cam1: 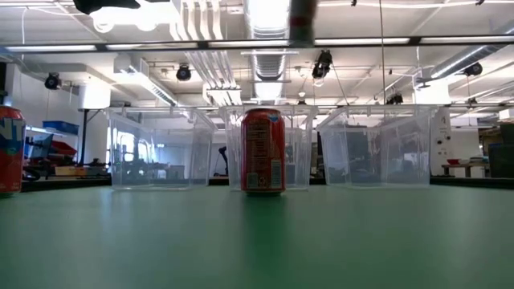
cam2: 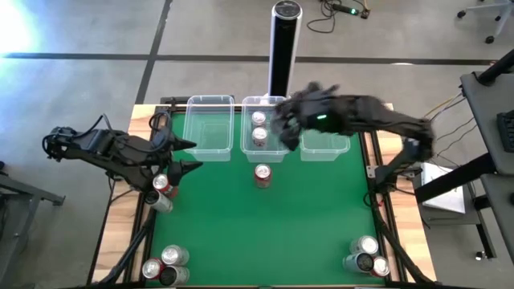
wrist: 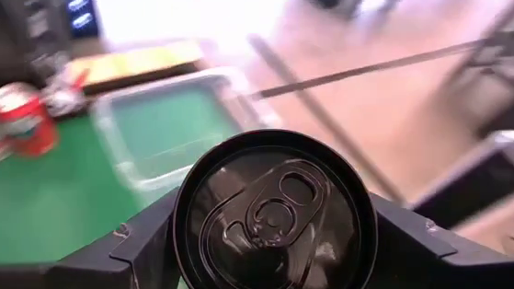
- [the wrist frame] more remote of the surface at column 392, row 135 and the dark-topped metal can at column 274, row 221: the surface at column 392, row 135
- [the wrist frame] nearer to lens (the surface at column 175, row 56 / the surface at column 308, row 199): the surface at column 308, row 199
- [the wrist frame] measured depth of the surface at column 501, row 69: 2.4 meters
